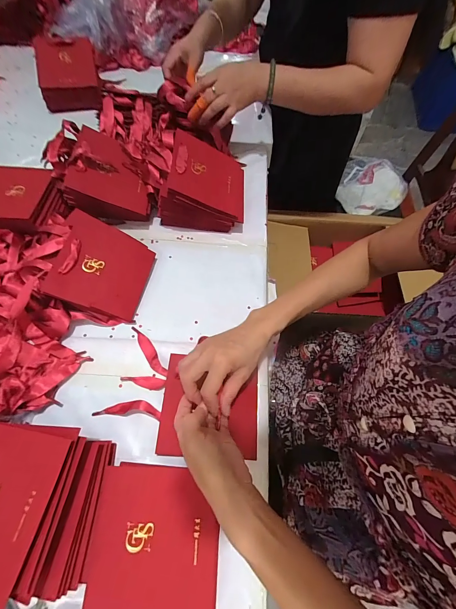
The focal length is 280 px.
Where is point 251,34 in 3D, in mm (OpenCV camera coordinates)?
(82, -942, 972)

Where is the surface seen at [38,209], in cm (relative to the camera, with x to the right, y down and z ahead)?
(-33.8, -16.9, 49.7)

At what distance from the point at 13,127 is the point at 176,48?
1.529 feet

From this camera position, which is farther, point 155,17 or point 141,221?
point 155,17

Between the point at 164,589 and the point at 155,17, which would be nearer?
the point at 164,589

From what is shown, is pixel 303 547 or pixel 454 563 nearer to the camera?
pixel 454 563

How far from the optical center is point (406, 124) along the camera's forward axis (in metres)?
1.878

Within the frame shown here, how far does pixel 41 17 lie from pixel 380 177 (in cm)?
129.9

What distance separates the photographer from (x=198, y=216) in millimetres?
532

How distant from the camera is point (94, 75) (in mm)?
767

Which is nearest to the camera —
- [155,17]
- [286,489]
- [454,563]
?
[454,563]

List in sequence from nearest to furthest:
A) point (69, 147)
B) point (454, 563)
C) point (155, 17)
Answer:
1. point (454, 563)
2. point (69, 147)
3. point (155, 17)

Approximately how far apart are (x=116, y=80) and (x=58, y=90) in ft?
0.672

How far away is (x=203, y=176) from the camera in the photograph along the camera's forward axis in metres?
0.524

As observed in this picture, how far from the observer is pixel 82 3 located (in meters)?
0.844

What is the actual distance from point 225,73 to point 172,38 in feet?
1.954

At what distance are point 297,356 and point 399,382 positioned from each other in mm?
320

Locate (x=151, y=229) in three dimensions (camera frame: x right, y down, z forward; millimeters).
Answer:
(-158, -154, 572)

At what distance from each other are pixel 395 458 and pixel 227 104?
2.013 ft

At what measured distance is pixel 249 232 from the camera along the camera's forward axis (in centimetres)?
57.4

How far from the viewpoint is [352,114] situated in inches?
23.44

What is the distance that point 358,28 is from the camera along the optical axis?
19.22 inches

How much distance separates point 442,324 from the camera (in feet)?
0.693
